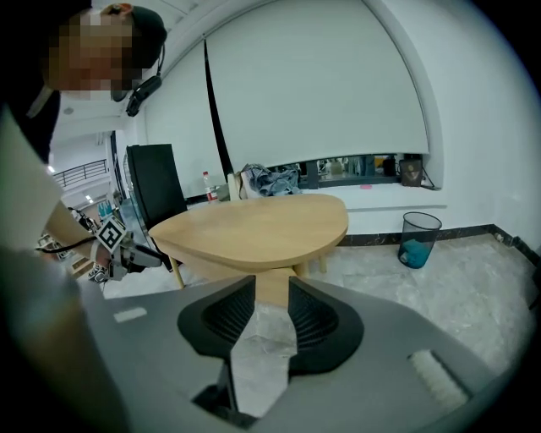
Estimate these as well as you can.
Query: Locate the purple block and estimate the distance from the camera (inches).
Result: I can't tell, because I don't see any purple block.
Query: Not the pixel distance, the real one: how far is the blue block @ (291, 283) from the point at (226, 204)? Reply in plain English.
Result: I don't see the blue block anywhere in the frame.
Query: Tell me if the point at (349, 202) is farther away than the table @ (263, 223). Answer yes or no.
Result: Yes.
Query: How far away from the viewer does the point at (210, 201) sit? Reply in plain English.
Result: Estimated at 30.7 inches.
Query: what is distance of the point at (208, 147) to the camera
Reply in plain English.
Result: Maybe 46.0 inches.
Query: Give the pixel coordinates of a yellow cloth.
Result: I can't find the yellow cloth in this picture.
